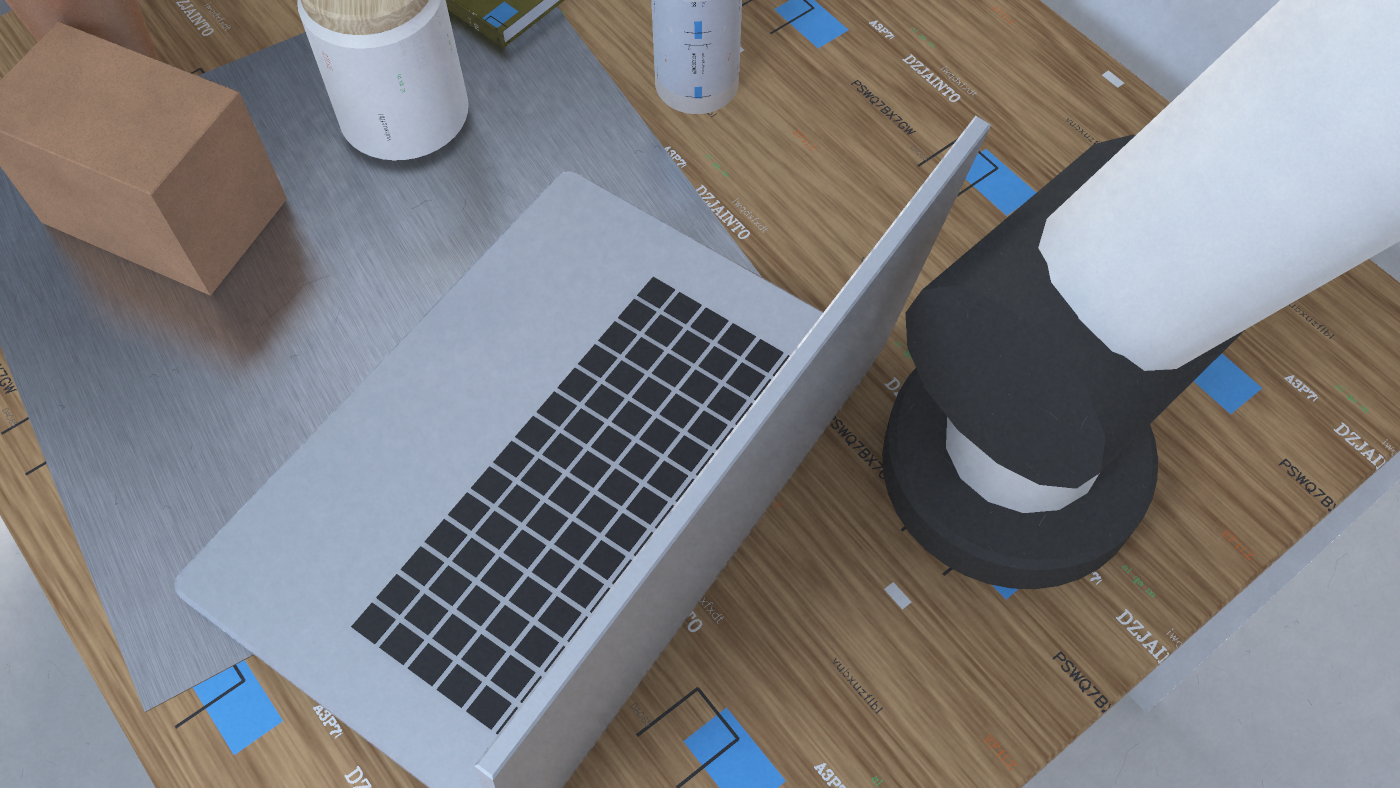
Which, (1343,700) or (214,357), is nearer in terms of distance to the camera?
(214,357)

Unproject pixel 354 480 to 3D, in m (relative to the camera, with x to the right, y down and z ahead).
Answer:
(-0.187, 0.047, 0.702)

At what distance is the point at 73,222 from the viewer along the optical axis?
0.78 metres

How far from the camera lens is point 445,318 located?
0.75 m

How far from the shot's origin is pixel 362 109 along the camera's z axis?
780 millimetres

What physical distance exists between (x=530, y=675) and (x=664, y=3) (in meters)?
0.40

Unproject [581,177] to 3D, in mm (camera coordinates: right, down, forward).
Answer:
(-74, -134, 804)

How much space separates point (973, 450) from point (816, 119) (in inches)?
11.47

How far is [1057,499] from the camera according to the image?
2.154 ft

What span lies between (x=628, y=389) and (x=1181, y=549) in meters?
0.31

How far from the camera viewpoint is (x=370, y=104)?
77.4 centimetres

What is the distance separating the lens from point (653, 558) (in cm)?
46.0

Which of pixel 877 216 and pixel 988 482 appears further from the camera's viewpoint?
pixel 877 216

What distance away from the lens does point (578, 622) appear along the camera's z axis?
662mm

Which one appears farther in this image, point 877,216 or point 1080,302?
point 877,216

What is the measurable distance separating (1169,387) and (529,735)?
0.983 feet

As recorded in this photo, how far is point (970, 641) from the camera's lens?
671 mm
